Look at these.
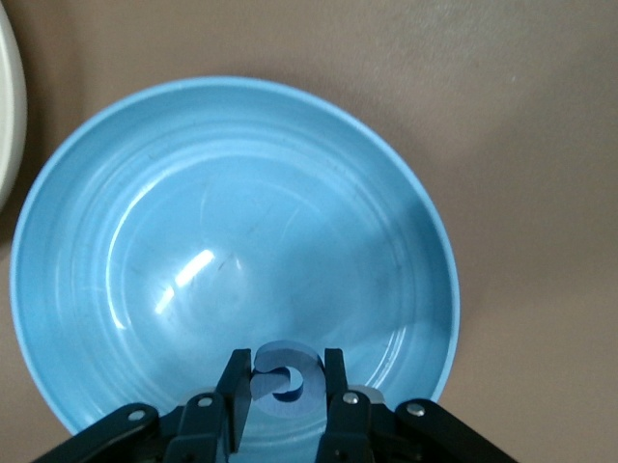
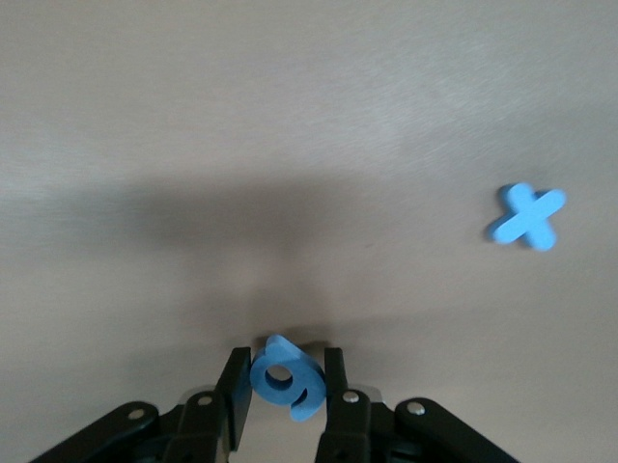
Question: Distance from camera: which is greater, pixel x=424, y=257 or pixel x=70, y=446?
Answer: Pixel x=424, y=257

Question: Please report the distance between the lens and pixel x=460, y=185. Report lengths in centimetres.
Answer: 15.0 cm

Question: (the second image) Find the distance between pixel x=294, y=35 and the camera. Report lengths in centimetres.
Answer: 14.0 cm

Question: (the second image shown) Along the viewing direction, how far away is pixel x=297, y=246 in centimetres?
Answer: 15.4 cm

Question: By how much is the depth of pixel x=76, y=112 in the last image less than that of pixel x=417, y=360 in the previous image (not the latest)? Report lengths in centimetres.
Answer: 2.5 cm

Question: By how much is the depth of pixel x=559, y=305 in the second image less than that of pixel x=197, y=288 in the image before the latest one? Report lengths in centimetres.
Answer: 2.6 cm

